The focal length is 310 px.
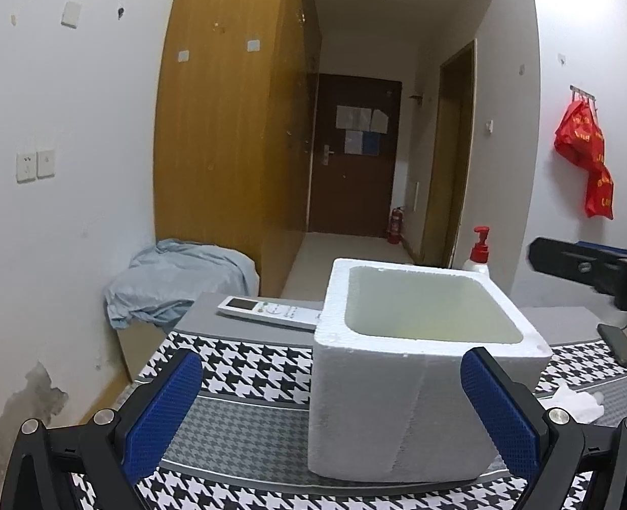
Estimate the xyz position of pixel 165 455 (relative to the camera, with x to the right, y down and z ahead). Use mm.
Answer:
(-152, 199, 240)

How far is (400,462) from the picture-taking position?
0.215m

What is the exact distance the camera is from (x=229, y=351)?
0.428 meters

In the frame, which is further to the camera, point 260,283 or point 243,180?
point 260,283

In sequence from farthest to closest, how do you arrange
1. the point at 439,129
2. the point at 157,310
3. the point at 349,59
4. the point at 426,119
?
the point at 349,59 → the point at 426,119 → the point at 439,129 → the point at 157,310

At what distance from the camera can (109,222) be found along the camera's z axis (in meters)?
1.097

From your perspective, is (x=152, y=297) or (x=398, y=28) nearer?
(x=152, y=297)

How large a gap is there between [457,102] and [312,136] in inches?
71.59

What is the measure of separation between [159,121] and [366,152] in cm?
285.2

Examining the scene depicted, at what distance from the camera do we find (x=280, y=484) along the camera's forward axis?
229mm

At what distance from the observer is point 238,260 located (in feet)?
4.610

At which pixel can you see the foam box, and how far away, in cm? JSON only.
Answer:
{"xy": [409, 393], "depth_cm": 18.9}

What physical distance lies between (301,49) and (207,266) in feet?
5.583

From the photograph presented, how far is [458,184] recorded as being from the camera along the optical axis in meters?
2.302

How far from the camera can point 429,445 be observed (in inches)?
8.08

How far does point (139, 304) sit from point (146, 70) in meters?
1.057

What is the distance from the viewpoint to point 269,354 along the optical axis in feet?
1.410

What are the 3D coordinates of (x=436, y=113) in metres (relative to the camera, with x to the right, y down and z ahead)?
(1.142, -1.345, 2.567)
